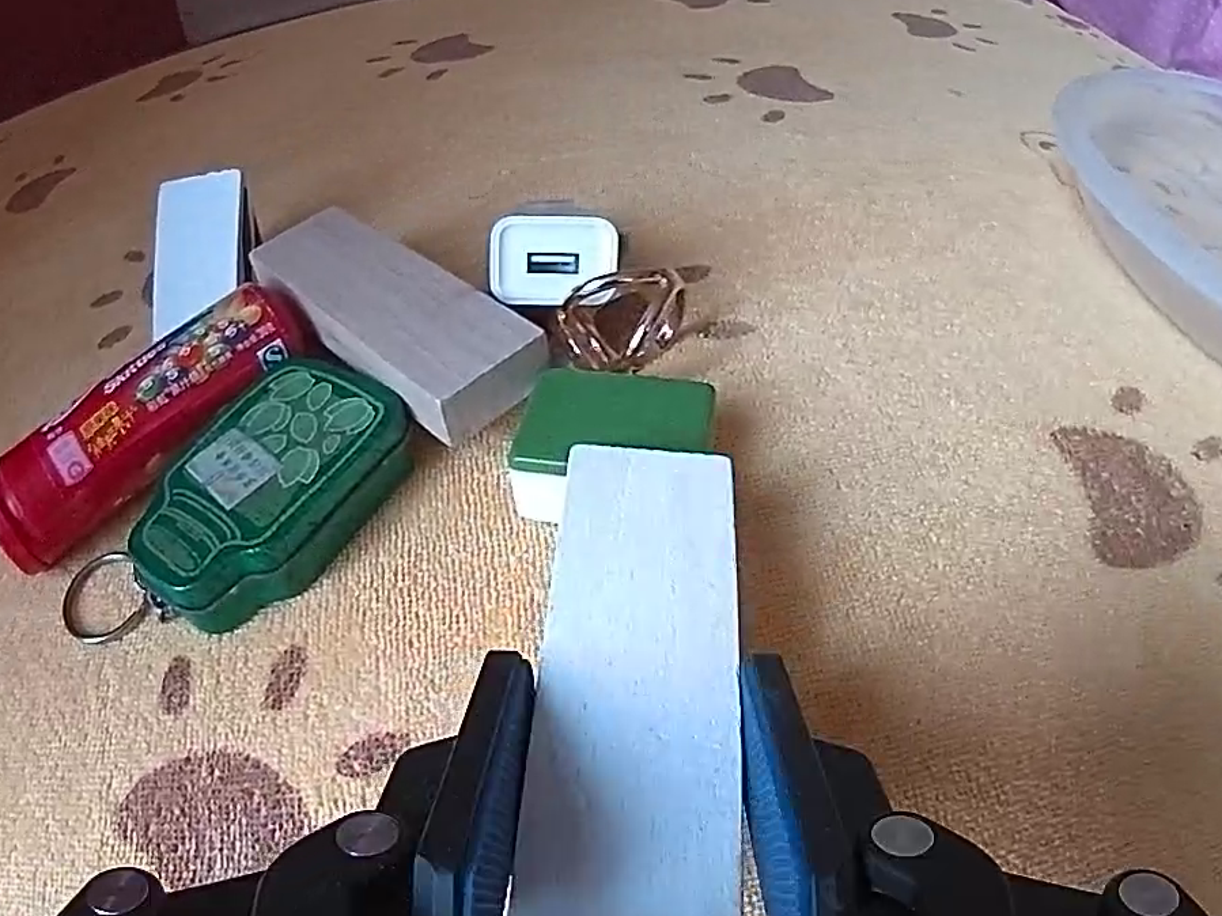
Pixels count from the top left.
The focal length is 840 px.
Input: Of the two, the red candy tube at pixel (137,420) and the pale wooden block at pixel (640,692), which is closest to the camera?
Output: the pale wooden block
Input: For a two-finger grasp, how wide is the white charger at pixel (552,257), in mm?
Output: 31 mm
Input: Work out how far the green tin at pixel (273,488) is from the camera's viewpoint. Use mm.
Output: 160 mm
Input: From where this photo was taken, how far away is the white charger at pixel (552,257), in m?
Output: 0.190 m
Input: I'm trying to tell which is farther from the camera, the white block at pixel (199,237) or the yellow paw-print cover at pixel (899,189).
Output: the yellow paw-print cover
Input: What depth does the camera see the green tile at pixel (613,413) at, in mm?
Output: 170 mm
